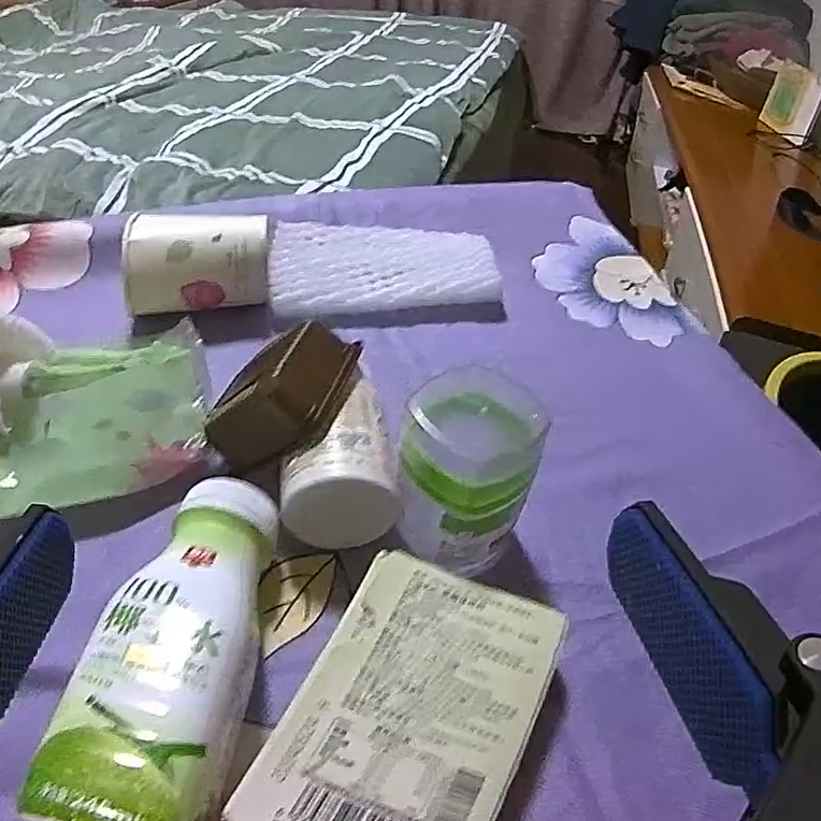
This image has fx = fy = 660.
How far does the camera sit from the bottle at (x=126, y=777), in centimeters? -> Depth: 14.0cm.
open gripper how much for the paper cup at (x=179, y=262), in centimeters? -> That'd be about 5.7cm.
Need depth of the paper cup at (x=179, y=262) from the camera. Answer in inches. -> 14.8in or so.
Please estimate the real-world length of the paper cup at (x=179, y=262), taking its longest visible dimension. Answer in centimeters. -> About 8.5cm.
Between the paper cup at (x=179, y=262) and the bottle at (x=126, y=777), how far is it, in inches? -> Roughly 11.2in in a straight line.
